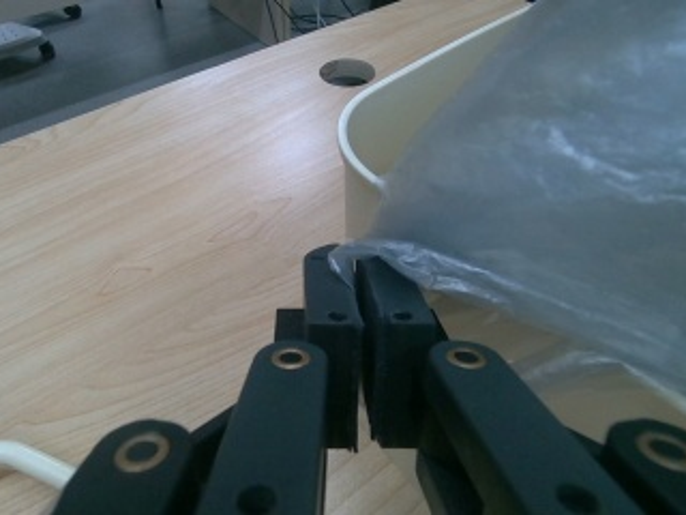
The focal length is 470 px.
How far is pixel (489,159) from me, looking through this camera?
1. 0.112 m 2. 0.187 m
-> 1.
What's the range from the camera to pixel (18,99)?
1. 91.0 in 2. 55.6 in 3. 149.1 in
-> 2.
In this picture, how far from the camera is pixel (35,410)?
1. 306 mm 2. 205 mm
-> 2.
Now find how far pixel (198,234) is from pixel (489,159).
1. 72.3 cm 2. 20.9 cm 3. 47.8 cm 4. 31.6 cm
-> 2.
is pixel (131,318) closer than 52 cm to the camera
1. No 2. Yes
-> 2.
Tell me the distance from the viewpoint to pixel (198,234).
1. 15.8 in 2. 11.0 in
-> 2.
